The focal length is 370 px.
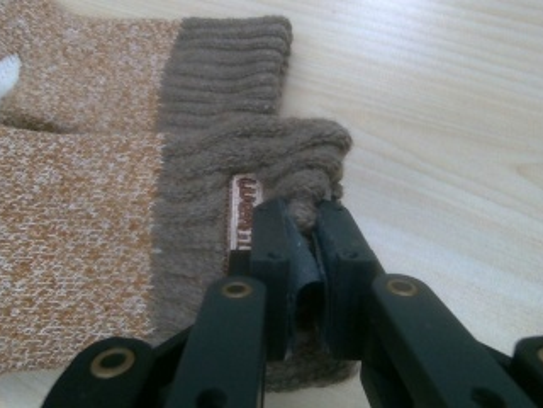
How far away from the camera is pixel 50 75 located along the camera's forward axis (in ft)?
0.663

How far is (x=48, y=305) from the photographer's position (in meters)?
0.132

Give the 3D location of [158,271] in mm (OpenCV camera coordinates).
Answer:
(-43, 26, 139)

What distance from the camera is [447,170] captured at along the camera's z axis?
0.186m

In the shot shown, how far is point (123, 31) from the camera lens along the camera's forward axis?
0.211m

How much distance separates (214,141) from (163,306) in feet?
0.218

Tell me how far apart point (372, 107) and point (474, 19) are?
85 mm

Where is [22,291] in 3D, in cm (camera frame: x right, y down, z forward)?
(-9.3, 3.3, 13.5)

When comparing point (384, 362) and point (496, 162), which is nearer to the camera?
point (384, 362)

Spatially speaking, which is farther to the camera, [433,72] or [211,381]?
[433,72]

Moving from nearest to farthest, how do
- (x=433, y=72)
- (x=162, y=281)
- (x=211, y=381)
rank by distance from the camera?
1. (x=211, y=381)
2. (x=162, y=281)
3. (x=433, y=72)

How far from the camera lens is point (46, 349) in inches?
4.94

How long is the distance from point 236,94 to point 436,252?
4.84 inches

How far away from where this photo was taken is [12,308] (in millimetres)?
131

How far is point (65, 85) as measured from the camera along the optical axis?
0.653 feet

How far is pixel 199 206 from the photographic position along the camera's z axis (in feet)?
0.462

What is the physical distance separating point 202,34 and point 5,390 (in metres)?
0.199
